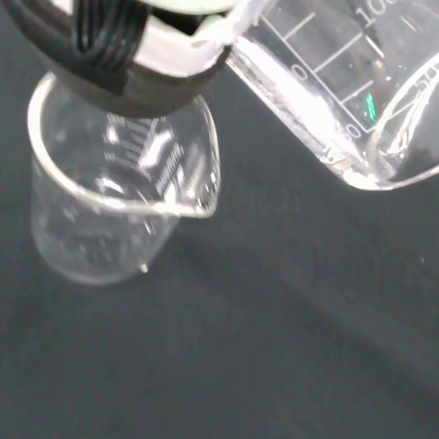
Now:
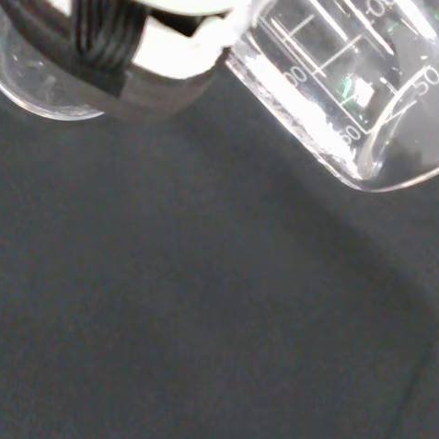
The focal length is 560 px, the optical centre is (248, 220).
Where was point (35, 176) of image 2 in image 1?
[89, 335]
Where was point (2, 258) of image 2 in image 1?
[64, 411]
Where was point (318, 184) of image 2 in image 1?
[336, 310]
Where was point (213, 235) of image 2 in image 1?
[243, 369]
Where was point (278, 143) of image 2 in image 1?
[295, 277]
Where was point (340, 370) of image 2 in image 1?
out of view
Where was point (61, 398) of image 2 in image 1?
out of view
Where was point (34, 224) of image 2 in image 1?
[89, 377]
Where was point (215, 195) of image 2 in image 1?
[243, 332]
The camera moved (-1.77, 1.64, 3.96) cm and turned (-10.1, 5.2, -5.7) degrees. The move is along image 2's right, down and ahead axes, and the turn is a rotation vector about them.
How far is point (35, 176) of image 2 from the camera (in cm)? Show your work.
In image 1: (89, 335)
Lens distortion: small
Without the rotation = (89, 335) rotated by (10.1, -5.2, 5.7) degrees = (30, 218)
Shift in y = 218 - 176 = 42 px
Pixels from centre = 218 - 220 = -2 px
Depth = (focal length * move down - pixels from centre * move ahead) / shift = (560 * 1.64 - (-2) * 3.96) / 42 = (918.4 - (-7.92)) / 42 = 926.32 / 42 = 22.1 cm
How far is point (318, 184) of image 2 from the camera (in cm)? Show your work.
In image 1: (336, 310)
Lens distortion: small
Without the rotation = (336, 310) rotated by (10.1, -5.2, 5.7) degrees = (279, 216)
Shift in x = 279 - 318 = -39 px
Pixels from centre = 279 - 248 = 31 px
Depth = (focal length * move right - pixels from centre * move ahead) / shift = (560 * (-1.77) - 31 * 3.96) / (-39) = (-991.2 - 122.76) / (-39) = -1113.96 / (-39) = 28.6 cm
